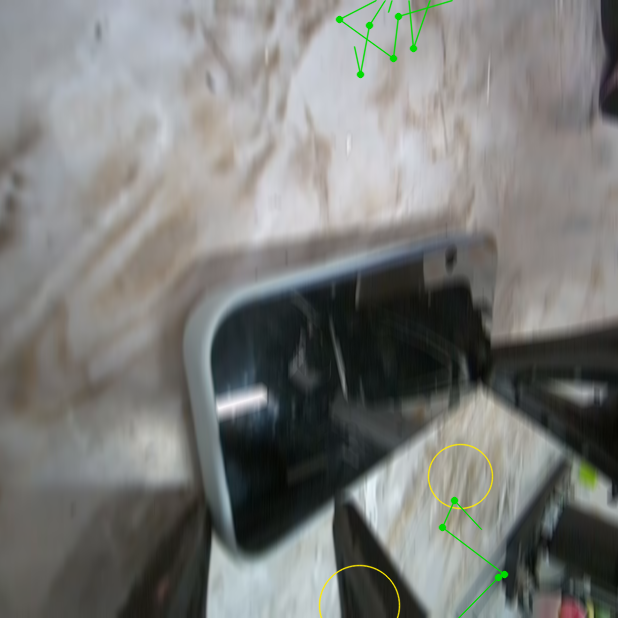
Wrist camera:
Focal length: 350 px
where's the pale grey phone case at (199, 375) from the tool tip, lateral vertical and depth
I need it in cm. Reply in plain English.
The pale grey phone case at (199, 375) is 1.6 centimetres left, 4.1 centimetres up and 0.7 centimetres forward.
